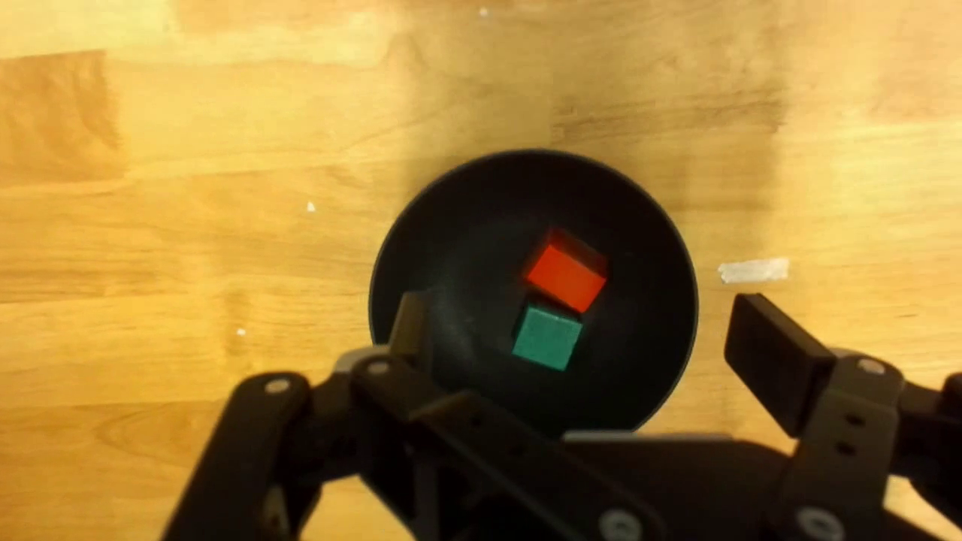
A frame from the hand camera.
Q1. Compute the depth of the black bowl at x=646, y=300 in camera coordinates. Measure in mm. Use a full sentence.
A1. The black bowl at x=646, y=300 lies at roughly 325 mm from the camera.

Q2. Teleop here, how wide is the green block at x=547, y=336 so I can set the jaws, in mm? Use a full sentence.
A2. The width across the green block at x=547, y=336 works out to 35 mm.

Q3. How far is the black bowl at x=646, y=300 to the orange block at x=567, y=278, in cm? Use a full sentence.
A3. The distance from the black bowl at x=646, y=300 to the orange block at x=567, y=278 is 5 cm.

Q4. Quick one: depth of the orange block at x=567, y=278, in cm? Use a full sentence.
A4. The orange block at x=567, y=278 has a depth from the camera of 31 cm.

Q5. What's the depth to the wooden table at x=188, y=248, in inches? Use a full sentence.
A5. Seen from the camera, the wooden table at x=188, y=248 lies at a depth of 14 in.

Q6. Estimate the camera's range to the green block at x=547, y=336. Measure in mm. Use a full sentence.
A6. In this image, the depth of the green block at x=547, y=336 is roughly 329 mm.

